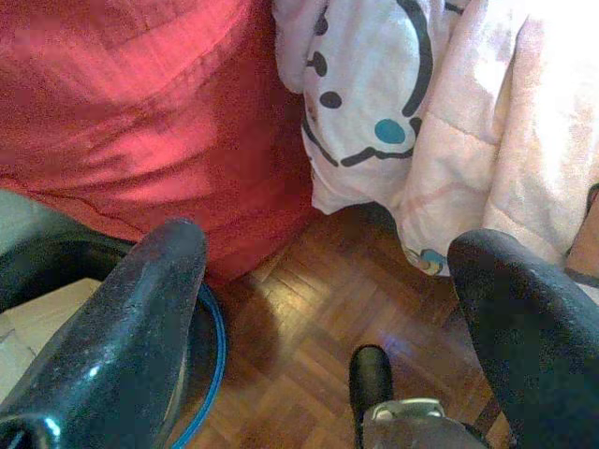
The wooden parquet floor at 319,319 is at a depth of 676mm.
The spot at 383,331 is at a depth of 657mm.
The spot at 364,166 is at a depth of 393mm.
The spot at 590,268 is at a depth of 247mm.
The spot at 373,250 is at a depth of 690mm.
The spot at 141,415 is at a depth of 64mm.
